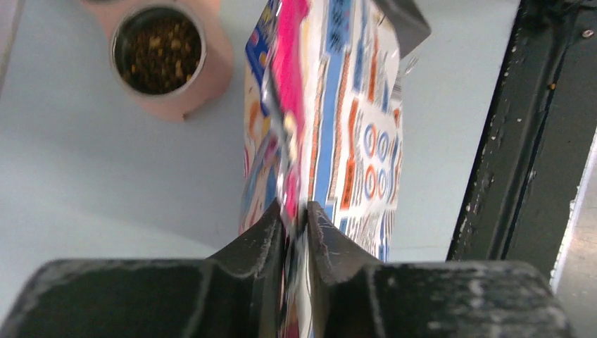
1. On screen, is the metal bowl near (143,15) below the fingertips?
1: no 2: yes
1: no
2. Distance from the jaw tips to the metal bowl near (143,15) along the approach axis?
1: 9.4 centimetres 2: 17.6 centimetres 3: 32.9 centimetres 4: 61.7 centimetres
3: 32.9 centimetres
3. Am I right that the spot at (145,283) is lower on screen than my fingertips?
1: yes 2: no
1: yes
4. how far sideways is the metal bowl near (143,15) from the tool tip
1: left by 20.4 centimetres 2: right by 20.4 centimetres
1: left by 20.4 centimetres
